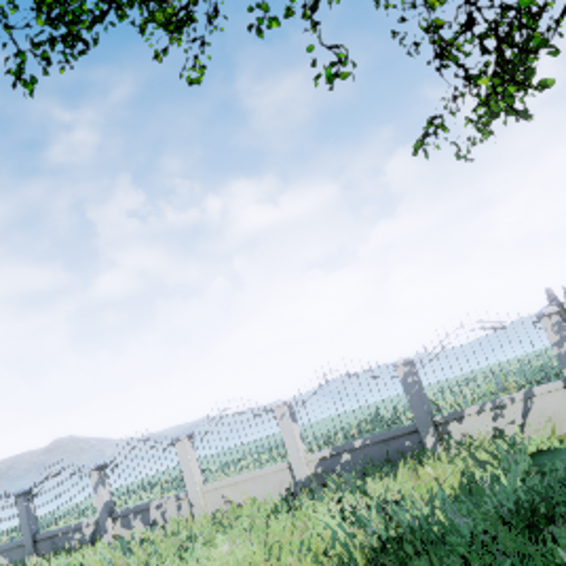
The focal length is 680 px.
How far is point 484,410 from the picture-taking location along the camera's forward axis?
583 inches

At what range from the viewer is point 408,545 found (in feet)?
25.7

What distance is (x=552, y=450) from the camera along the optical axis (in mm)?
12675

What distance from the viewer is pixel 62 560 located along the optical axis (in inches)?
649

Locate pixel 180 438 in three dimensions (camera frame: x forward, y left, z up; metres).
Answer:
(18.24, 2.77, -3.84)

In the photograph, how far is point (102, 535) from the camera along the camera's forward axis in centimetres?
1969

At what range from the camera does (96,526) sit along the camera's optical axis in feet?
65.0

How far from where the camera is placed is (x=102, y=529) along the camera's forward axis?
19536mm

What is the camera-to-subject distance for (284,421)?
16.9m

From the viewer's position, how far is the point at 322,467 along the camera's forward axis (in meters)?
16.6
